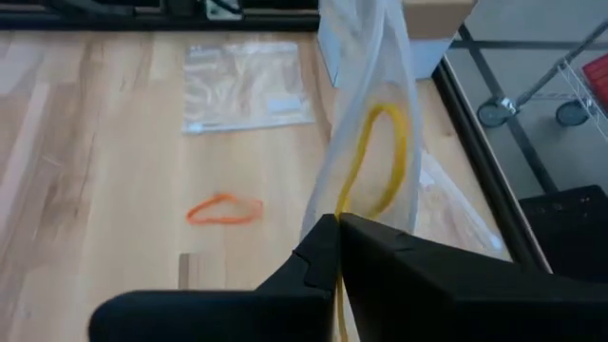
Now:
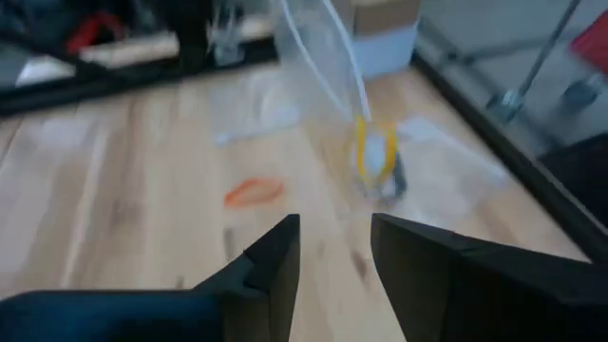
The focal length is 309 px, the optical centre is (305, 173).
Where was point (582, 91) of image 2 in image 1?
[576, 110]
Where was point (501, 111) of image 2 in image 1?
[495, 116]
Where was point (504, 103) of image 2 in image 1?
[501, 107]
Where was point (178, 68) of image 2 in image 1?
[156, 9]
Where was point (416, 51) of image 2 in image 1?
[442, 65]
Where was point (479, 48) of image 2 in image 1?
[492, 37]
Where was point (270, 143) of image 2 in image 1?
[252, 148]
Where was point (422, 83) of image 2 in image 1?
[438, 105]
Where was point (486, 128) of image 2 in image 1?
[494, 186]
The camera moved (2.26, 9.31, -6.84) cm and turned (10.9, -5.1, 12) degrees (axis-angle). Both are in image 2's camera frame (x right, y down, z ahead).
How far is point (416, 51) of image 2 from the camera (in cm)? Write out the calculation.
Match in image 1: (442, 65)
Lens distortion: small
Without the rotation = (442, 65) rotated by (-10.9, 5.1, -12) degrees = (448, 96)
Disparity in y = 96 - 51 = 45 px
Pixels from centre = 96 - 173 = -77 px
Depth = (focal length · move down - pixels from centre · move ahead) / disparity = (309 · 9.31 - (-77) · (-6.84)) / 45 = (2876.79 - 526.68) / 45 = 2350.11 / 45 = 52.2 cm
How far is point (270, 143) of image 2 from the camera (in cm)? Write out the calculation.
Match in image 1: (252, 148)
Lens distortion: small
Without the rotation = (252, 148) rotated by (-10.9, 5.1, -12) degrees = (282, 215)
Disparity in y = 215 - 143 = 72 px
Pixels from centre = 215 - 173 = 42 px
Depth = (focal length · move down - pixels from centre · move ahead) / disparity = (309 · 9.31 - 42 · (-6.84)) / 72 = (2876.79 - (-287.28)) / 72 = 3164.07 / 72 = 43.9 cm
